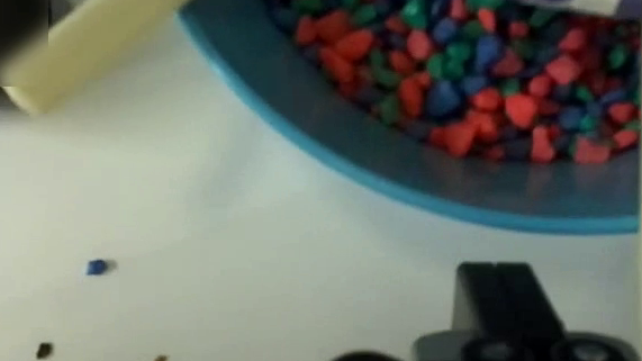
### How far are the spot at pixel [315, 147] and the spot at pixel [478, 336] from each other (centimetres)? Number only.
4.4

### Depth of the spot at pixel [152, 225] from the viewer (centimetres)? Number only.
22.0

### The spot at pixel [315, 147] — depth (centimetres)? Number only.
15.0

